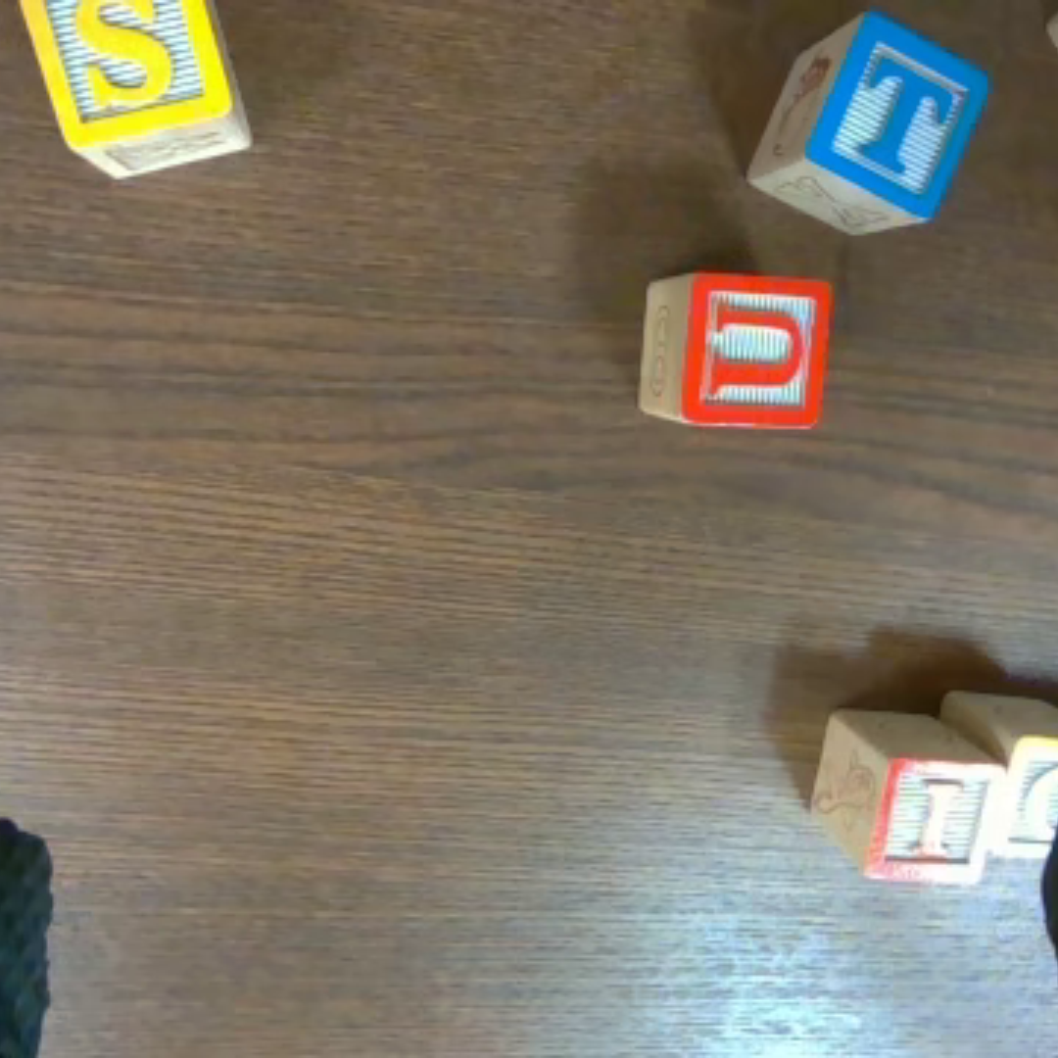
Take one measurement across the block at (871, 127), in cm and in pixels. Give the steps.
Actual size ≈ 4.0 cm
Endpoints: (784, 87), (955, 166)
Apparent size = √((955 - 784)² + (166 - 87)²) = 188 px
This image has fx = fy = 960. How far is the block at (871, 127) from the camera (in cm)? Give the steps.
Distance from the camera = focal length × actual size / apparent size = 960 × 4.0 / 188 = 20.4 cm
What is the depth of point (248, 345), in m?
0.206
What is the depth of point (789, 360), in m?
0.193
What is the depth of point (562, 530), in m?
0.224
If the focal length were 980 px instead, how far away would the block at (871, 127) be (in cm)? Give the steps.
Distance from the camera = focal length × actual size / apparent size = 980 × 4.0 / 188 = 20.9 cm
